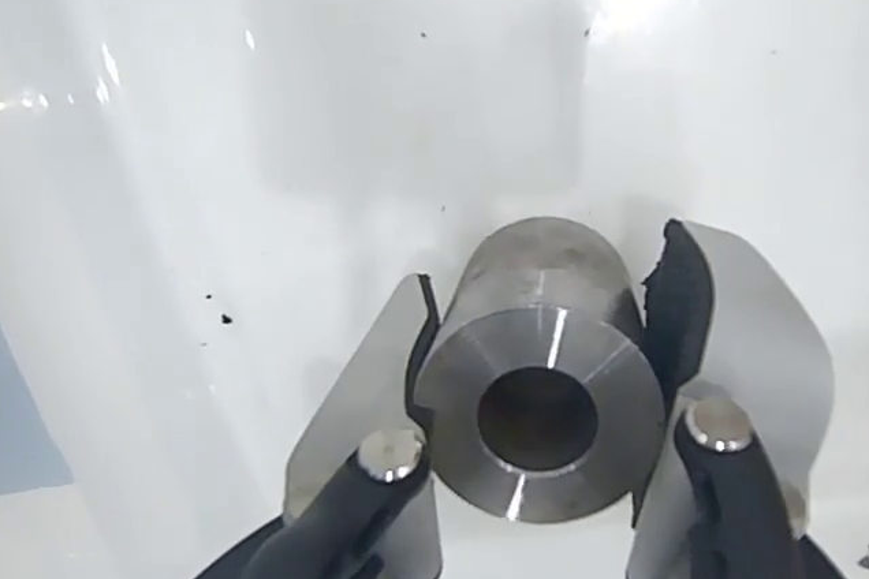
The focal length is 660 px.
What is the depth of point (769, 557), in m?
0.072
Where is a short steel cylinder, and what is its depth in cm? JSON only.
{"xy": [545, 314], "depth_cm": 9.3}
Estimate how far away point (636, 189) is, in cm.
13.3
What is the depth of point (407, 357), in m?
0.103
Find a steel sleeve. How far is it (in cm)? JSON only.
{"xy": [539, 407], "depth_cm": 9.9}
